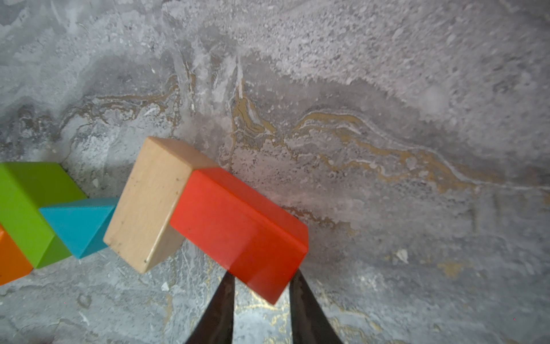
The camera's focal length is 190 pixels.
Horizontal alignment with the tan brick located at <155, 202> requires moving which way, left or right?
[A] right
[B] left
B
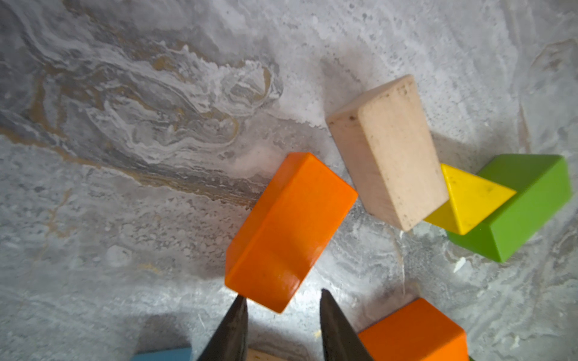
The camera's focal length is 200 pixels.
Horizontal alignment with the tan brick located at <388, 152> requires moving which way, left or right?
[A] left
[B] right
B
